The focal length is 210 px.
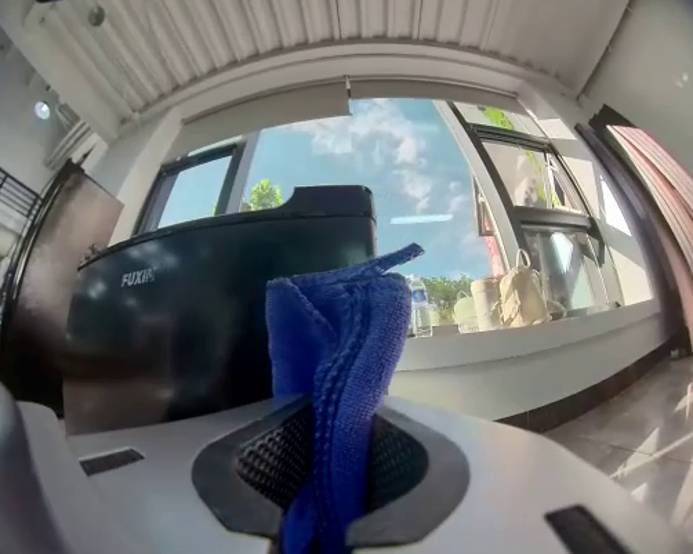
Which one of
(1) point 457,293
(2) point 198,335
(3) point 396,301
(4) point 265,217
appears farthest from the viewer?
(1) point 457,293

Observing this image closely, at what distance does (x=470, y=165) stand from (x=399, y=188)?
1.904 ft

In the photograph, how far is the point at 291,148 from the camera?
134.1 centimetres

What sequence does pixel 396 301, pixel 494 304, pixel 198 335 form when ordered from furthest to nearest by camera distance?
pixel 494 304, pixel 198 335, pixel 396 301

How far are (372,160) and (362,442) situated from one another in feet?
4.841

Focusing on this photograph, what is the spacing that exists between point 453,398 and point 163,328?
69.4 cm

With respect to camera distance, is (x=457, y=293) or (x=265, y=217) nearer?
(x=265, y=217)

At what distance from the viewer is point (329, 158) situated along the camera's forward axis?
50.87 inches

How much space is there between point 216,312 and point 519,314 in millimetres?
931

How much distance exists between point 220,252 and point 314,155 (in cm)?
142.9

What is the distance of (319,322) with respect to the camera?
95mm

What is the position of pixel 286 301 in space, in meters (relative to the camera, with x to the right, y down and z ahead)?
(-0.029, 0.012, 0.099)

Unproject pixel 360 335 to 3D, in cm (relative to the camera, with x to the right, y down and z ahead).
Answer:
(0.6, 2.5, 8.7)

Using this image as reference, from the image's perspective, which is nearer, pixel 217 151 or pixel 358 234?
pixel 358 234

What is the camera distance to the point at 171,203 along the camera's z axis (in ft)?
4.418

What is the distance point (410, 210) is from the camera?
1.177 metres

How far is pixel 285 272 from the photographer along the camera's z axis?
0.132 m

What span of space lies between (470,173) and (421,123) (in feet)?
1.848

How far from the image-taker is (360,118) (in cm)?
140.5

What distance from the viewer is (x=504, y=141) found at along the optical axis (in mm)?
1349

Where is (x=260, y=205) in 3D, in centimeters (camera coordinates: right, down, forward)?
(-53.2, -45.3, 120.4)

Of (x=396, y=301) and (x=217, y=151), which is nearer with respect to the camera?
(x=396, y=301)

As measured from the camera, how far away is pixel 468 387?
536mm
